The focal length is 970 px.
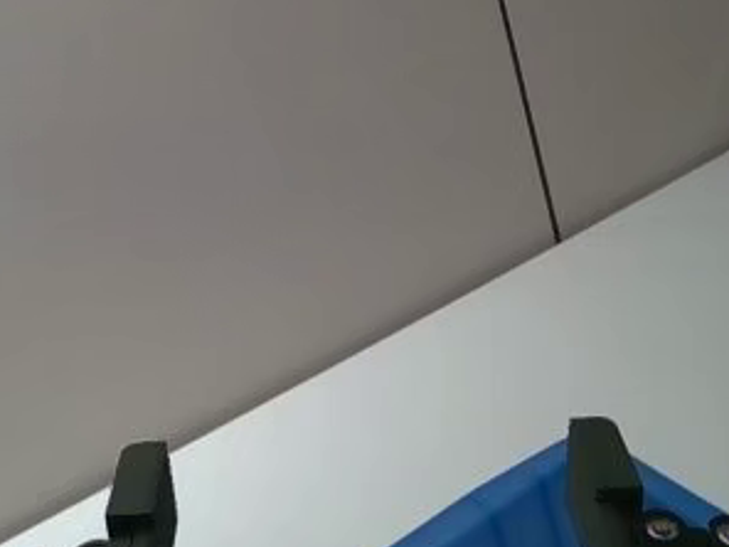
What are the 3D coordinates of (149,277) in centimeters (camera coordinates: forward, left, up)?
(51.9, 11.5, -0.1)

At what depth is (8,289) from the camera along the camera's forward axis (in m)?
0.482

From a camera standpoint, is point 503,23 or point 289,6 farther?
point 503,23

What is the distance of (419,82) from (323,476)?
0.232 meters

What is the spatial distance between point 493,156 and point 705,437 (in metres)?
0.228

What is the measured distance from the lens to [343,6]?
536 mm

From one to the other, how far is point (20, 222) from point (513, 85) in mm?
311

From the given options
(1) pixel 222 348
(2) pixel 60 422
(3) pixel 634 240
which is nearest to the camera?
(2) pixel 60 422

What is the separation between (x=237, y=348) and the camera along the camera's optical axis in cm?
55.8

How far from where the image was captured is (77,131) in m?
0.479

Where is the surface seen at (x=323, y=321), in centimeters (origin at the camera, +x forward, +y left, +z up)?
(58.4, 2.4, -2.7)

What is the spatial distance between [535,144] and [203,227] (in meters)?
0.232

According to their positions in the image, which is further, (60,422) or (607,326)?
(607,326)

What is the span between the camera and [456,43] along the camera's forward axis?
0.580 meters

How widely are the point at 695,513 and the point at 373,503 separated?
0.188 m

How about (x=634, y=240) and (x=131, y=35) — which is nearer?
(x=131, y=35)

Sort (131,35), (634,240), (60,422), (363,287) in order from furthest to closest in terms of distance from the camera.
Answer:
(634,240) > (363,287) > (60,422) > (131,35)

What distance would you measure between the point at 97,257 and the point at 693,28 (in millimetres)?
438

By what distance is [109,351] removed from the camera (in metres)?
0.518

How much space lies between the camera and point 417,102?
577mm

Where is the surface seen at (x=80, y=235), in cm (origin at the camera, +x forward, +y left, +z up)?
(49.4, 14.6, 2.0)

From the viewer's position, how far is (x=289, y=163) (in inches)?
21.44

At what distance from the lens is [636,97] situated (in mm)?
665
